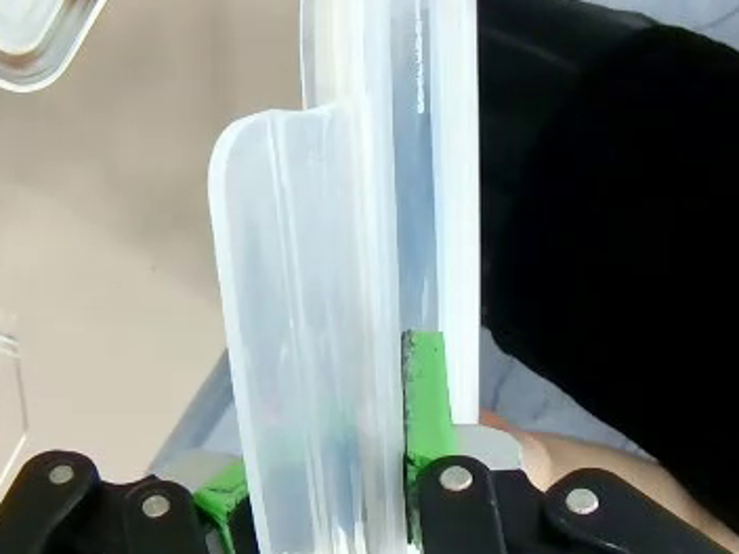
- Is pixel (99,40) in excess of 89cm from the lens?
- No.
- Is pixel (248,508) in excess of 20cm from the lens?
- No.
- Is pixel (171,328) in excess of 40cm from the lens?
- Yes.
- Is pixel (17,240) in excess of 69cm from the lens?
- No.
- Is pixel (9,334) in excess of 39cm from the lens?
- Yes.
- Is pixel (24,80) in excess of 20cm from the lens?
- Yes.
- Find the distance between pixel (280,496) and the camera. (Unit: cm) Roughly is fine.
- 12cm.
